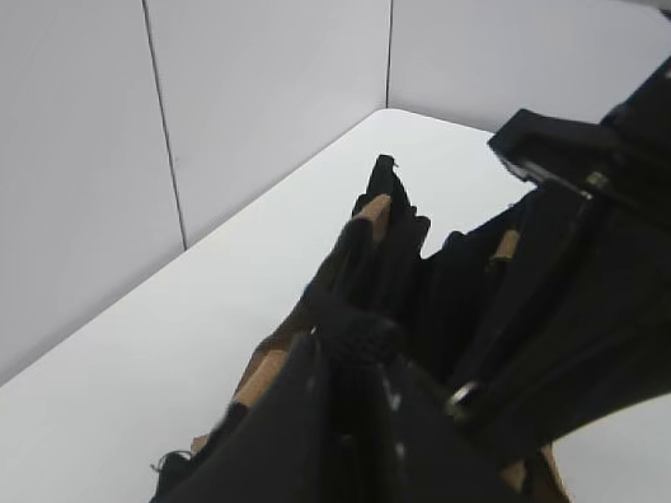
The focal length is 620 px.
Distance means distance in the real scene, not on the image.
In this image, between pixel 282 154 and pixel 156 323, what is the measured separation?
0.264 m

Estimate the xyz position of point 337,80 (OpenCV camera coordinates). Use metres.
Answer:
(0.002, -0.214, 0.770)

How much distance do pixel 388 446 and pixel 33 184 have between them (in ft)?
1.483

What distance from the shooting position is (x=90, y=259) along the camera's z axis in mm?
536

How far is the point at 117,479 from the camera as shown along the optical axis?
42.5cm

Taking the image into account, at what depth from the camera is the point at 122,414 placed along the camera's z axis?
469 mm

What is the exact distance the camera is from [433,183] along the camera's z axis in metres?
0.725

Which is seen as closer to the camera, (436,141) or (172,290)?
(172,290)

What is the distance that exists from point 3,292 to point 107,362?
96 mm

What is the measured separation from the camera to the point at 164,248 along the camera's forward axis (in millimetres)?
607

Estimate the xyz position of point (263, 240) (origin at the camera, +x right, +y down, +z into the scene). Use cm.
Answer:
(-7.4, -1.1, 64.3)

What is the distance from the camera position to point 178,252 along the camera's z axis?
62.7 cm

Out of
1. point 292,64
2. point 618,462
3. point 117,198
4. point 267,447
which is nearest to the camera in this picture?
point 267,447

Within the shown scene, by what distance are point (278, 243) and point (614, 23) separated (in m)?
0.448

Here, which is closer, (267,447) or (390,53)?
(267,447)

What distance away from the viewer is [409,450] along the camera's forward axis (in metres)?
0.080

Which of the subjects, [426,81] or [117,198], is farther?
[426,81]

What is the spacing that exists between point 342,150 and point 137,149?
324mm

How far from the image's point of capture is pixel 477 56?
80.1 centimetres

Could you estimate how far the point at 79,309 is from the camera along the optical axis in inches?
21.41

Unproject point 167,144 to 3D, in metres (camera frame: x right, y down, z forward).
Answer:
(-0.153, -0.098, 0.562)

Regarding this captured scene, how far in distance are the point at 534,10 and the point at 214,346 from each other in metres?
0.536

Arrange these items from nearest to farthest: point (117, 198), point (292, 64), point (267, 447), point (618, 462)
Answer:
point (267, 447) < point (618, 462) < point (117, 198) < point (292, 64)
